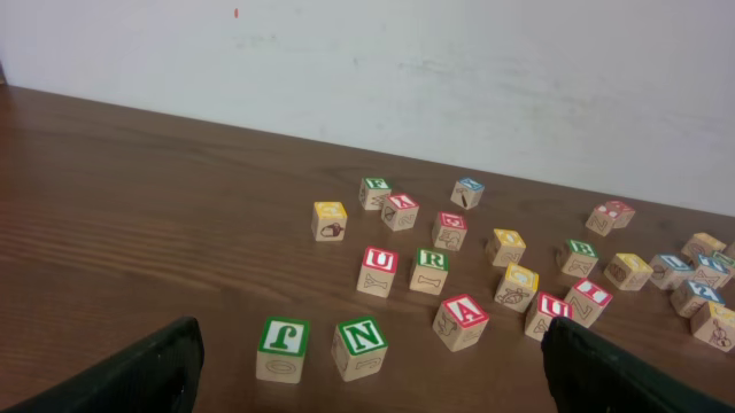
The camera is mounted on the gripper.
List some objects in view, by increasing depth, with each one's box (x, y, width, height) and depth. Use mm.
- wooden alphabet block: [256, 317, 54, 66]; 241 mm
- wooden alphabet block: [331, 317, 57, 65]; 253 mm
- wooden alphabet block: [433, 294, 56, 58]; 292 mm
- wooden alphabet block: [525, 293, 48, 48]; 321 mm
- wooden alphabet block: [356, 247, 43, 51]; 325 mm
- wooden alphabet block: [410, 248, 39, 47]; 344 mm
- wooden alphabet block: [495, 263, 44, 50]; 345 mm
- wooden alphabet block: [564, 279, 48, 49]; 346 mm
- wooden alphabet block: [311, 202, 37, 39]; 378 mm
- wooden alphabet block: [670, 280, 55, 38]; 390 mm
- wooden alphabet block: [486, 228, 40, 39]; 401 mm
- wooden alphabet block: [432, 212, 35, 39]; 407 mm
- wooden alphabet block: [604, 254, 49, 37]; 409 mm
- wooden alphabet block: [562, 240, 36, 38]; 413 mm
- wooden alphabet block: [381, 194, 38, 38]; 420 mm
- wooden alphabet block: [649, 255, 45, 35]; 424 mm
- wooden alphabet block: [358, 178, 34, 32]; 449 mm
- wooden alphabet block: [450, 178, 35, 32]; 502 mm
- wooden alphabet block: [586, 205, 33, 31]; 515 mm

